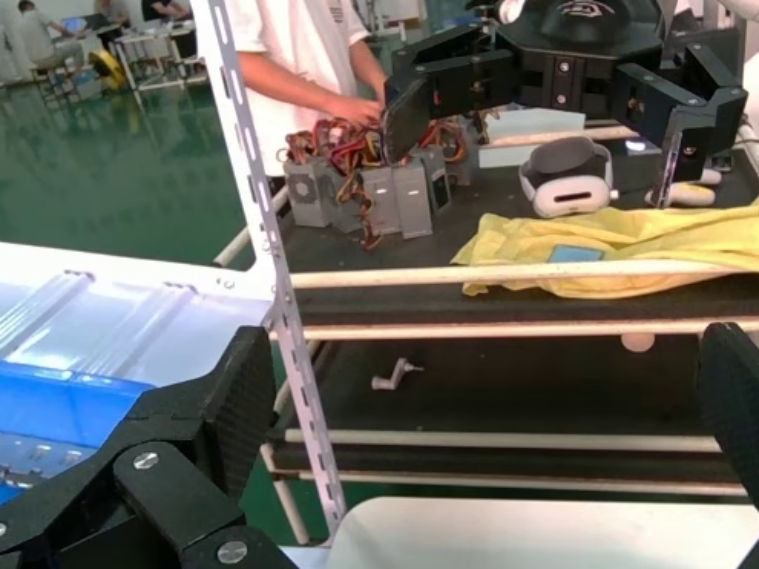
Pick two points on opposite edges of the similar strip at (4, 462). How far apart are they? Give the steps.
True size ≈ 3.8 cm
Edge pixels: (1, 484), (10, 432)
Size in the image = √((10 − 1)² + (484 − 432)²) = 53 px
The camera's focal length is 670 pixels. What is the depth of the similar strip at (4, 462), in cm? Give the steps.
Distance from the camera = focal length × true size ÷ size in the image = 670 × 3.8 ÷ 53 = 48.0 cm
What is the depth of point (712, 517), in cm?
75.9
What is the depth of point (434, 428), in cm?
149.0
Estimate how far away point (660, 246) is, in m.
1.150
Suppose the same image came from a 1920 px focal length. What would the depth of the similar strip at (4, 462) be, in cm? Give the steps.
Distance from the camera = focal length × true size ÷ size in the image = 1920 × 3.8 ÷ 53 = 137.7 cm
